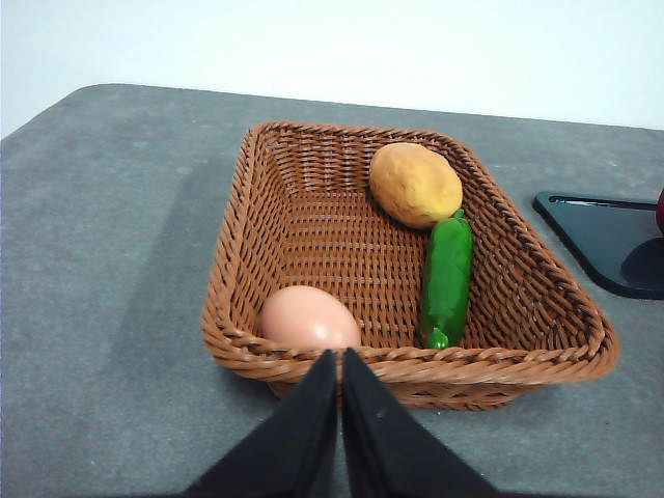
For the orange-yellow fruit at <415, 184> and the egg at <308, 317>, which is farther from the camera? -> orange-yellow fruit
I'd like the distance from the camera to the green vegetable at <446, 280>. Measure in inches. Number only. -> 11.7
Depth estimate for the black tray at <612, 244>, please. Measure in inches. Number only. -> 16.6
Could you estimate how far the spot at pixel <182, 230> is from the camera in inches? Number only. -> 14.9
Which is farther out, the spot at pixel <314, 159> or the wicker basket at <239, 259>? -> spot at pixel <314, 159>
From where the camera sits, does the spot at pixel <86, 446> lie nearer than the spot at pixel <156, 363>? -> yes
